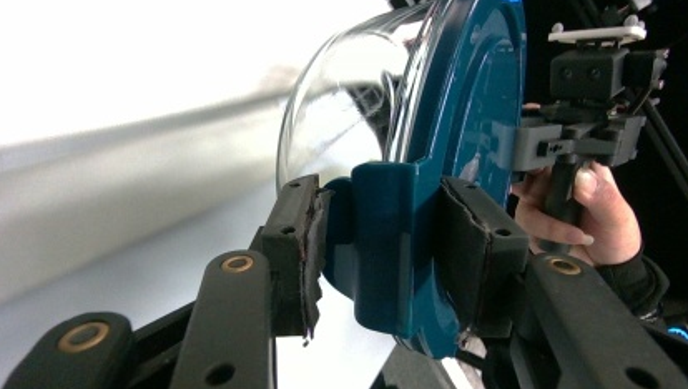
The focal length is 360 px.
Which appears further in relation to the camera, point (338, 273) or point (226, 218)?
point (226, 218)

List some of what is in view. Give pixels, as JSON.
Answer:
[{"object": "dark blue lid", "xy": [471, 145]}]

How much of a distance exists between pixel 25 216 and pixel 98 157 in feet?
0.221

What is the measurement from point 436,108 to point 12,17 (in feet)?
1.203

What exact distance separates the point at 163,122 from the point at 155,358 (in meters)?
0.325

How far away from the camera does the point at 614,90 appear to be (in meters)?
0.233

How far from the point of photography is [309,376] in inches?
13.70

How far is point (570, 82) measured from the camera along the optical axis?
9.76 inches

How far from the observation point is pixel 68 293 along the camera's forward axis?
0.249 meters

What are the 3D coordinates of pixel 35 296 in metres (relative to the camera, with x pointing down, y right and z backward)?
(0.067, -0.203, -0.236)

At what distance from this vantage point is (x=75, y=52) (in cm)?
31.1

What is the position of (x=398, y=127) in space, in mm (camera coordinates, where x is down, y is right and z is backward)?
(-19, 15, -102)

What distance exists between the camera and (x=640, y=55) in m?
0.224

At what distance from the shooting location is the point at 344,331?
1.314ft

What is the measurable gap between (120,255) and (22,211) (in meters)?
0.067

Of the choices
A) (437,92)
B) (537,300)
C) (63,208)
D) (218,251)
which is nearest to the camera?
(537,300)

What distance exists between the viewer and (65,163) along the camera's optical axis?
0.881 feet

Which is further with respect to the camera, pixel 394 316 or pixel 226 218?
pixel 226 218
